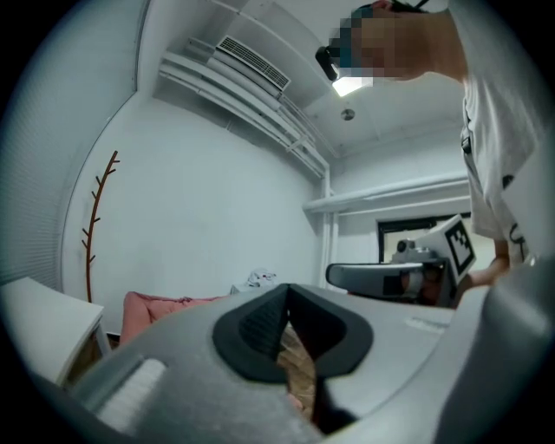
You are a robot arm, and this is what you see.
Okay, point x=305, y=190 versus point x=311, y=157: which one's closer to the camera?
point x=311, y=157

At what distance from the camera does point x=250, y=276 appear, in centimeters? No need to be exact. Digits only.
149

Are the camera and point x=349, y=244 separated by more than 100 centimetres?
Yes

